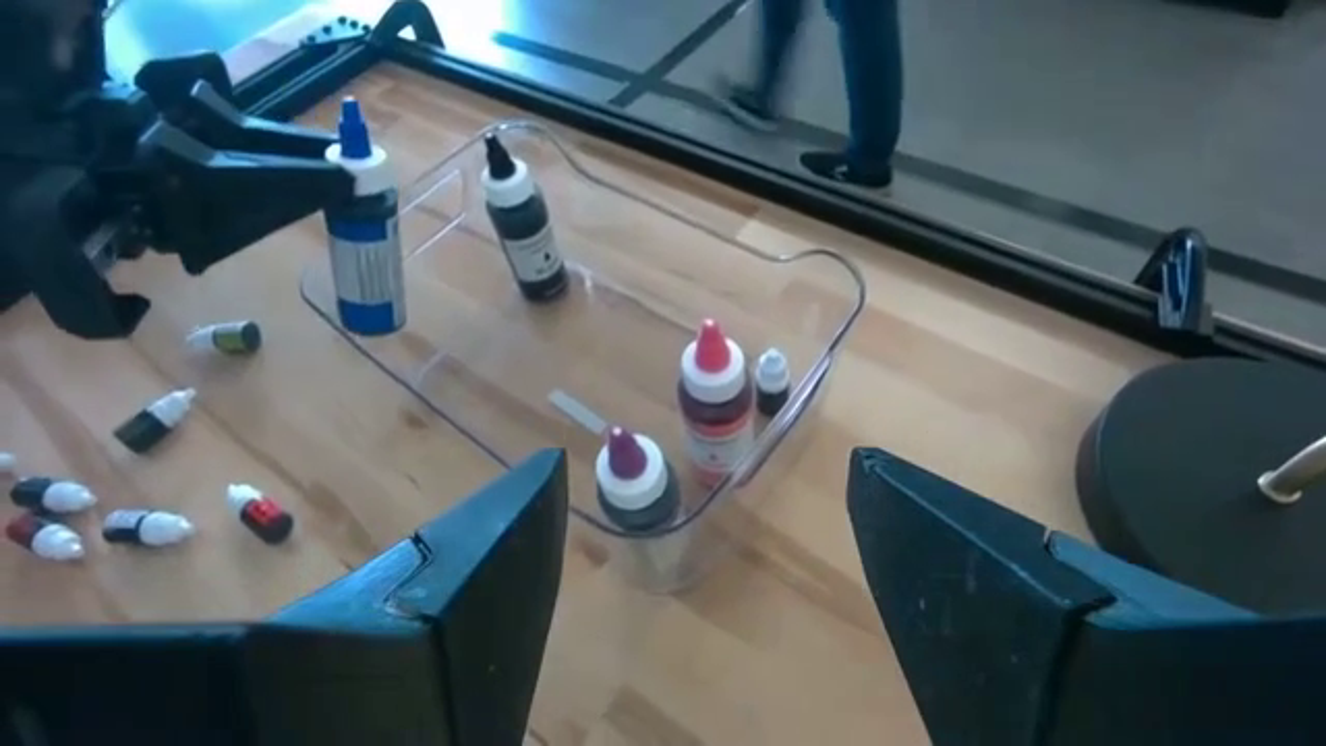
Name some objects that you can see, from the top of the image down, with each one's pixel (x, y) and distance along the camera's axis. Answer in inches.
bottle with black cap: [519, 214], 15.6 in
clear plastic bin: [510, 374], 16.9 in
bottle with red cap: [715, 390], 9.7 in
black round base: [1167, 475], 12.5 in
bottle with red cap: [637, 485], 10.4 in

